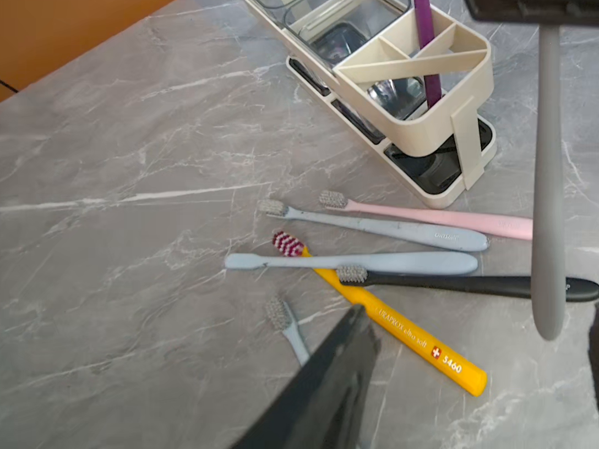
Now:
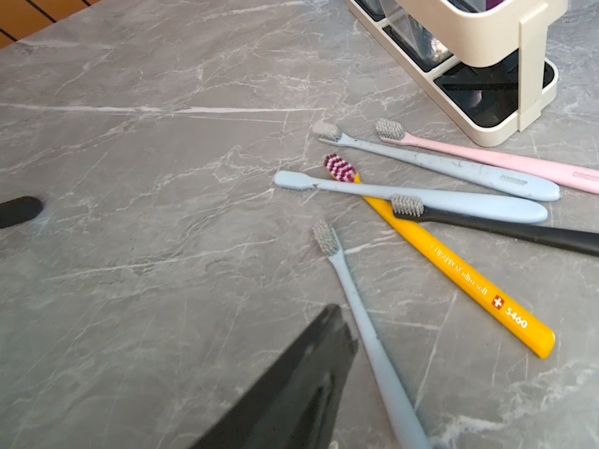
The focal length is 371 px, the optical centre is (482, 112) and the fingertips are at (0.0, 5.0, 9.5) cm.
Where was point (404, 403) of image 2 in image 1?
out of view
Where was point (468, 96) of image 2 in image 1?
[411, 162]
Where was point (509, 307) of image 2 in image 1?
[446, 356]
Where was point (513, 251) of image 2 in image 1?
[449, 301]
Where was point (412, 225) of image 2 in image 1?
[357, 290]
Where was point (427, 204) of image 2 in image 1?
[370, 269]
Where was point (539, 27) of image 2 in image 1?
[468, 113]
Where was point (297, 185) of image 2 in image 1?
[247, 266]
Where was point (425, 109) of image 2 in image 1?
[367, 173]
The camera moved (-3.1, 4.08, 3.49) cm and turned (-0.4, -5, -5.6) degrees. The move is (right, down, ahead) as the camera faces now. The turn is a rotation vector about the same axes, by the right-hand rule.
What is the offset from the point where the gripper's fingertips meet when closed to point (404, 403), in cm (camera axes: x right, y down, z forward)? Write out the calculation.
In image 1: out of view, so can't triangulate
Depth ≈ 18.9 cm
Right of the camera ≈ -4.0 cm
Down from the camera ≈ 13.9 cm
From the fingertips = (right, down, depth) − fingertips = (-4.0, 13.9, 18.9) − (0.0, 5.0, 9.5) = (-4.0, 8.9, 9.4) cm
Between the fingers? no
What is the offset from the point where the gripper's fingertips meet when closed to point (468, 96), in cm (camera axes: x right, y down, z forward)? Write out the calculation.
In image 1: (411, 162)
Lens distortion: small, but non-square pixels can throw off triangulation
Depth ≈ 28.0 cm
Right of the camera = (x − centre x) × depth / focal length = (468 − 482) × 28.0 / 371 = -1.1 cm
Down from the camera = (y − centre y) × depth / focal length = (96 − 112) × 28.0 / 371 = -1.2 cm
From the fingertips = (right, down, depth) − fingertips = (-1.1, -1.2, 28.0) − (0.0, 5.0, 9.5) = (-1.1, -6.2, 18.5) cm
Between the fingers? no
